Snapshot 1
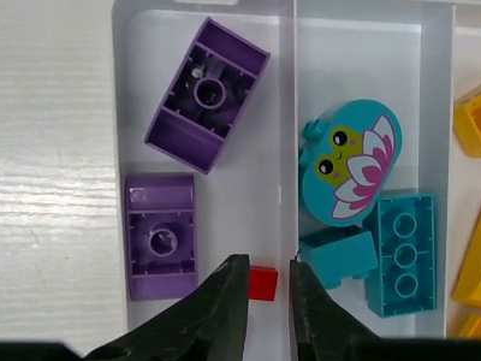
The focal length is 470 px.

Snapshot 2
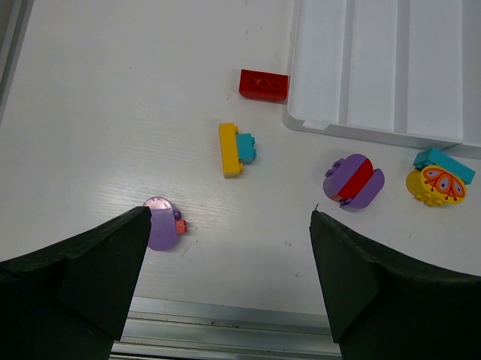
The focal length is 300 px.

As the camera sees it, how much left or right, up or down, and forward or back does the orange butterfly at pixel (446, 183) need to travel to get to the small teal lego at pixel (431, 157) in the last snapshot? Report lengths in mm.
16 mm to the left, 34 mm up and 5 mm forward.
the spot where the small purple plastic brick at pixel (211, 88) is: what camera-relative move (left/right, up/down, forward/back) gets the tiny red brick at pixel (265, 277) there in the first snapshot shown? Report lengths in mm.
22 mm to the left, 87 mm up and 42 mm back.
